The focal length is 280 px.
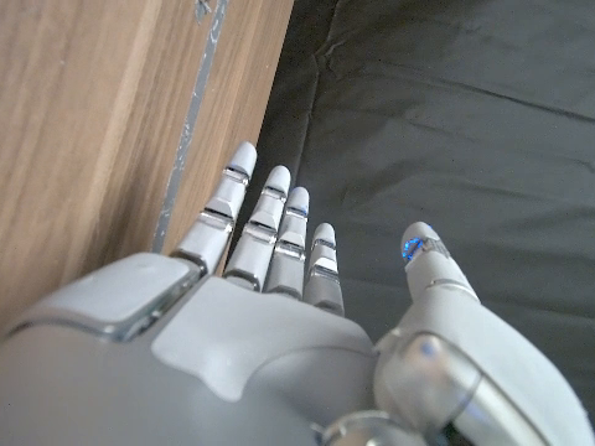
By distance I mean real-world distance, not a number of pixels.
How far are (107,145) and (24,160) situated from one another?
4.5cm

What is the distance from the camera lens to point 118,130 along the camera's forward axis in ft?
0.53

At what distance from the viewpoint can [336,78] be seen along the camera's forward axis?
53.7 centimetres

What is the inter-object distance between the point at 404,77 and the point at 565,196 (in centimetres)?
38.4

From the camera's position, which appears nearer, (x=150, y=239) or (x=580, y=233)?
(x=150, y=239)

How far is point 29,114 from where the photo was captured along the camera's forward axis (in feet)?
0.37

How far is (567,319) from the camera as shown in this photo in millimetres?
518

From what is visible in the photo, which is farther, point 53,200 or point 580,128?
point 580,128

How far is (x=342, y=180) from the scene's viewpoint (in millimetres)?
511

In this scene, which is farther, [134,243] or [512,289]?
[512,289]

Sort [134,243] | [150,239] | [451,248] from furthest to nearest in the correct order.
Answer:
[451,248] → [150,239] → [134,243]

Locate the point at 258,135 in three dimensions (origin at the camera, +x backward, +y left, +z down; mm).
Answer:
(-535, 73, -153)

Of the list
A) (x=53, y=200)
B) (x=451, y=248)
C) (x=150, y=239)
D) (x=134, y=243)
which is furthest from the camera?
(x=451, y=248)

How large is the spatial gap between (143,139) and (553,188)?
687 mm

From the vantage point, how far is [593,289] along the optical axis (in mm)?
519

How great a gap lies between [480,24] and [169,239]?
656 mm

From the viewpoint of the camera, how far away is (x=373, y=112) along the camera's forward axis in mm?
522

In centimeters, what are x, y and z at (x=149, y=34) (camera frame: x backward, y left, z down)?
(-16.8, 8.5, -10.1)

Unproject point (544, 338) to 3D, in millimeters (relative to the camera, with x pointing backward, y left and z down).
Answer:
(-516, -493, 213)

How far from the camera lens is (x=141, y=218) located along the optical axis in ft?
0.67

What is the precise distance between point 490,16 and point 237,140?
21.42 inches

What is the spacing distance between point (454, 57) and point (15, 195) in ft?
2.12

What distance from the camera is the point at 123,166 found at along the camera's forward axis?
0.17m
